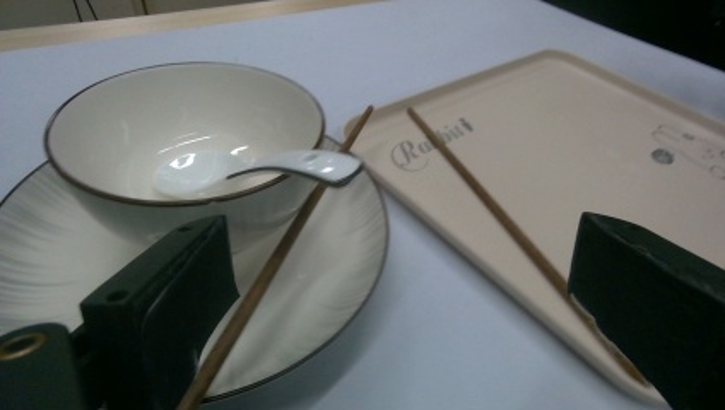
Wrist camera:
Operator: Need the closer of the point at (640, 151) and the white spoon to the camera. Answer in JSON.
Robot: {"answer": "white spoon"}
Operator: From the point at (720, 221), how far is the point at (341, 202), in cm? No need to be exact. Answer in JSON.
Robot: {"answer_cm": 30}
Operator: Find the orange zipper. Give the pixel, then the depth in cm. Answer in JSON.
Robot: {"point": null, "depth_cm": null}
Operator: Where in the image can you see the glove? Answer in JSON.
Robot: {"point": null}
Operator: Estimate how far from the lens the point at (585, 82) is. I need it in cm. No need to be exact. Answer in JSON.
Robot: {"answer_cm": 44}
